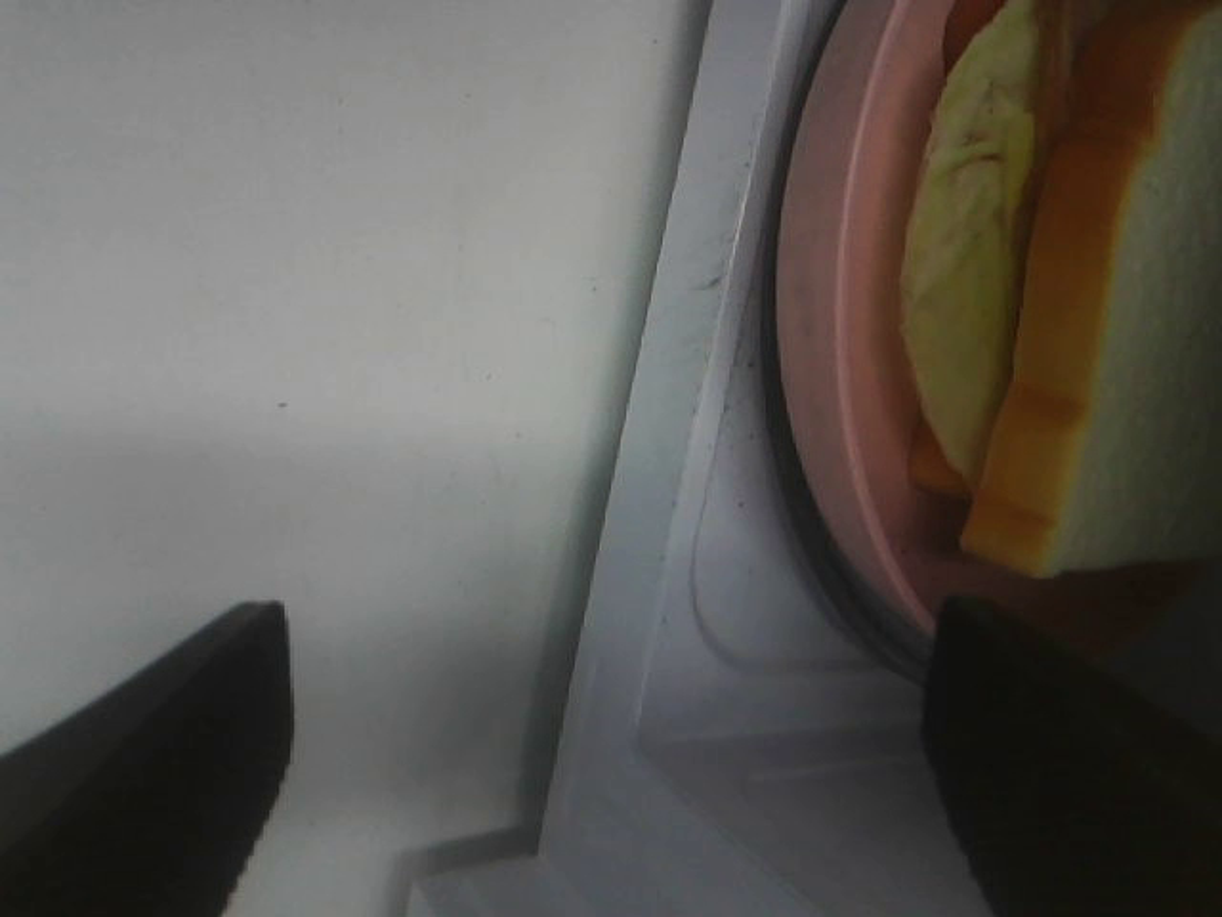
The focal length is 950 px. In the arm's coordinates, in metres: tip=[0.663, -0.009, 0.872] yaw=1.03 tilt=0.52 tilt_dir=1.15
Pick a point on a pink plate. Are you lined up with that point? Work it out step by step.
Pink plate: pixel (846, 478)
Going straight down, the gripper lands at: (337, 415)
Error right in the image ≈ 0.078 m
Error up in the image ≈ -0.001 m
Image right, in the arm's axes = (cos(yaw), sin(yaw)) = (cos(1.03), sin(1.03)) = (0.515, 0.857)
Image up, in the arm's axes = (-sin(yaw), cos(yaw)) = (-0.857, 0.515)
Move = error right × image right + error up × image up = 0.078 × (0.515, 0.857) + (-0.001) × (-0.857, 0.515) = (0.041, 0.066) m
Goal = tip + move = (0.663, -0.009) + (0.041, 0.066) = (0.704, 0.057) m
Length of the move = √(0.041² + 0.066²) = 0.078 m
Lined up (within 0.02 m)? 0.078 ≥ 0.02, so no
